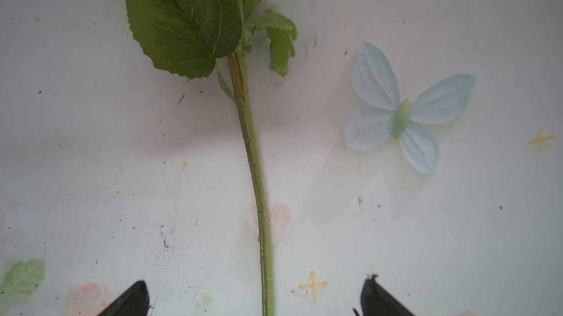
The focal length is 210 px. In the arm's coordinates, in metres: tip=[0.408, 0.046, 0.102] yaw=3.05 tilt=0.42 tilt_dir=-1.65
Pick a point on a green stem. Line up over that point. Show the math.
Green stem: at (249, 137)
Going straight down, the gripper lands at: (255, 224)
Error right in the image ≈ -0.005 m
Error up in the image ≈ 0.070 m
Image right, in the arm's axes = (cos(yaw), sin(yaw)) = (cos(3.05), sin(3.05)) = (-0.996, 0.091)
Image up, in the arm's axes = (-sin(yaw), cos(yaw)) = (-0.091, -0.996)
Move = error right * image right + error up * image up = -0.005 * (-0.996, 0.091) + 0.070 * (-0.091, -0.996) = (-0.001, -0.070) m
New position = tip + move = (0.408, 0.046) + (-0.001, -0.070) = (0.407, -0.024) m
Distance to move = sqrt((-0.001)^2 + (-0.070)^2) = 0.070 m
Lined up already (within 0.02 m)? 0.070 >= 0.02, so no
